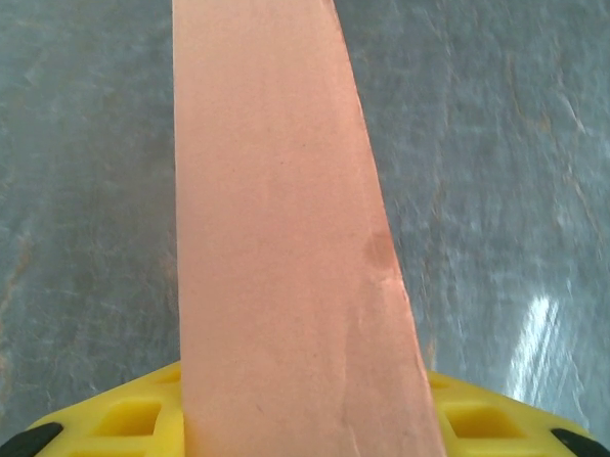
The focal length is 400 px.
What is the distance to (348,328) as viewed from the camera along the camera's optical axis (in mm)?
65

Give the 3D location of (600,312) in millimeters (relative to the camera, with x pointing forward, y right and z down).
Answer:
(246, 181, 51)

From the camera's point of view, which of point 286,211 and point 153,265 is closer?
point 286,211

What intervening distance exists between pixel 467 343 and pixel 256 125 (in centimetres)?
21.2

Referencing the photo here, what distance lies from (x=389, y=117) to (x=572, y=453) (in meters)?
0.273

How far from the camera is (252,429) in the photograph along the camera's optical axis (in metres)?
0.062

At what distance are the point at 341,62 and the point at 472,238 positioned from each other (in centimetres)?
21.0

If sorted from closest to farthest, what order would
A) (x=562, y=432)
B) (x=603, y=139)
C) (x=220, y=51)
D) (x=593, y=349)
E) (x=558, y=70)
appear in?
(x=562, y=432)
(x=220, y=51)
(x=593, y=349)
(x=603, y=139)
(x=558, y=70)

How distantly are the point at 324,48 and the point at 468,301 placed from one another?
206mm

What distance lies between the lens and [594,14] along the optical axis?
342 millimetres

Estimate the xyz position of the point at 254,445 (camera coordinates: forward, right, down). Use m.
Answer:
(0.061, -0.008, 0.033)

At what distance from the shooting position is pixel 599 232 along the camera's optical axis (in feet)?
0.874

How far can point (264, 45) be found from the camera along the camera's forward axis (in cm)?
8.8

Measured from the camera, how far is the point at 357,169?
0.077 m

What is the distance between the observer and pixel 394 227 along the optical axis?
268 millimetres

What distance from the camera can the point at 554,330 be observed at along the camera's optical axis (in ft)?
0.794

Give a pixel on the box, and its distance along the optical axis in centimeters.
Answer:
[285, 243], 7.0 centimeters

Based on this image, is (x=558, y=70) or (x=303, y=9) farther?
(x=558, y=70)
